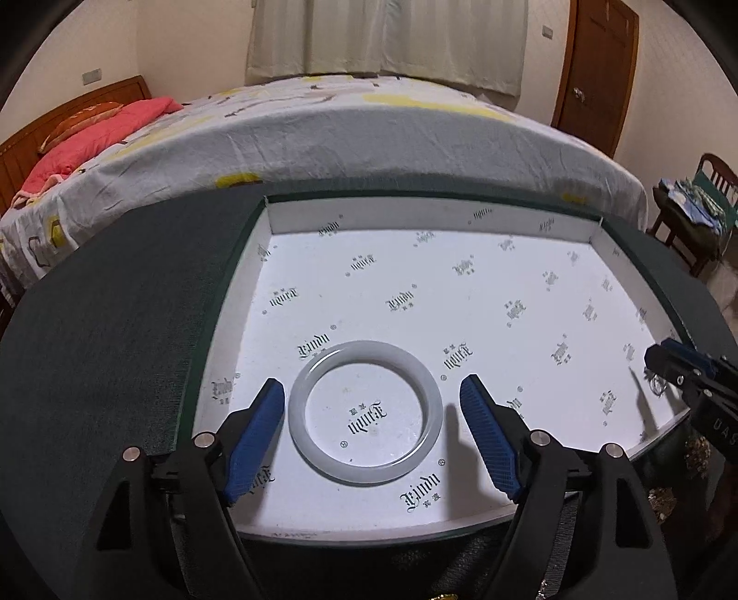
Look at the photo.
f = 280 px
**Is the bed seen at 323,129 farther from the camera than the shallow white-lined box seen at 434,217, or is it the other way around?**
the bed

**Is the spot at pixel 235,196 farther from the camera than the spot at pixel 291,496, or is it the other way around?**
the spot at pixel 235,196

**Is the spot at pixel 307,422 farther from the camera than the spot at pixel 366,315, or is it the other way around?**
the spot at pixel 366,315

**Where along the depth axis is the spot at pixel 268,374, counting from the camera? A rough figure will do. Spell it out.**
five inches

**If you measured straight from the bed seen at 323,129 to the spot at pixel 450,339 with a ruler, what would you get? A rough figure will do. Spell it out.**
thirteen inches

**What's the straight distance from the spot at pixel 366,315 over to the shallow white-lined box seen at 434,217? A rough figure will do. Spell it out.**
four inches

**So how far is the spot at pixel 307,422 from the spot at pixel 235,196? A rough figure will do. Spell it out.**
twelve inches

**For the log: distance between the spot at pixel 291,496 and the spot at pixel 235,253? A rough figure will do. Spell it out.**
five inches

